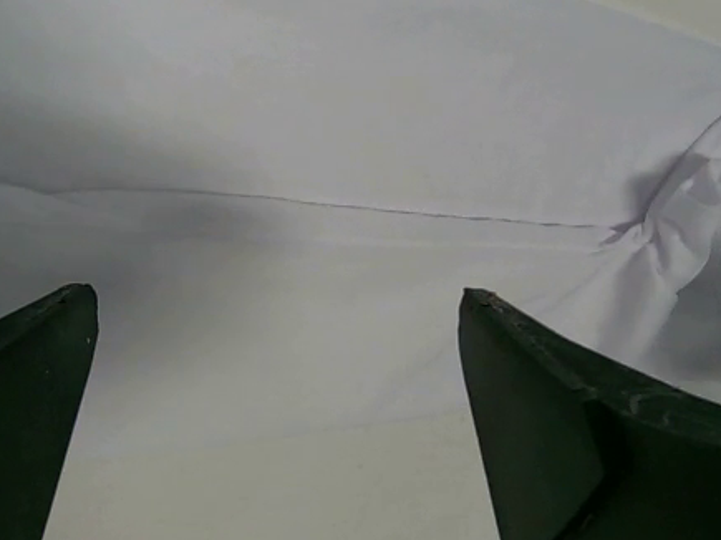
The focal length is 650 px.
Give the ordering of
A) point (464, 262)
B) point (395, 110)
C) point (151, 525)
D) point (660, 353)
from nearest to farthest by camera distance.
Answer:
point (395, 110), point (151, 525), point (464, 262), point (660, 353)

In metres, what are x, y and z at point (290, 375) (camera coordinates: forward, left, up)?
(0.283, 0.030, -0.045)

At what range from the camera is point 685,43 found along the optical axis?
339mm

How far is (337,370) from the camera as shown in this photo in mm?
297

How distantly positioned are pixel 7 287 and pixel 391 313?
163 millimetres

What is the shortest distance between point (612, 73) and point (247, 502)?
0.265 meters

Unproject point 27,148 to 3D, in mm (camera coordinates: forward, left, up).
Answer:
(185, 100, 36)

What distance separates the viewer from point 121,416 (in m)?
0.244

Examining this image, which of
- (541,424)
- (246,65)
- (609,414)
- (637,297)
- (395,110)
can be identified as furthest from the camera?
(637,297)

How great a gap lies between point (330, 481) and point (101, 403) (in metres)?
0.134

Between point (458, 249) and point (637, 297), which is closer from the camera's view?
point (458, 249)

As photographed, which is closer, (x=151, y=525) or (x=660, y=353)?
(x=151, y=525)

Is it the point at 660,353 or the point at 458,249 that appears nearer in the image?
the point at 458,249

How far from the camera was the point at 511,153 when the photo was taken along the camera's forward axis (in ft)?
0.985

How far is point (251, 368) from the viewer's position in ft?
0.883

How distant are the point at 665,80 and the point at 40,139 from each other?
0.302m

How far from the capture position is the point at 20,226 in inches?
7.62

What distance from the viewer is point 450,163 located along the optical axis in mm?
281

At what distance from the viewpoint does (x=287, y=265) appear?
25.7 cm

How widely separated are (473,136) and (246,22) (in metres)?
0.117

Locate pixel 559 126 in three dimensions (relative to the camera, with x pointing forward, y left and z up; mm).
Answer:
(311, -93, 68)

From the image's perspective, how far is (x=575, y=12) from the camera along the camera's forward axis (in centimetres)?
28.7

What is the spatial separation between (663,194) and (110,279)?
12.20 inches
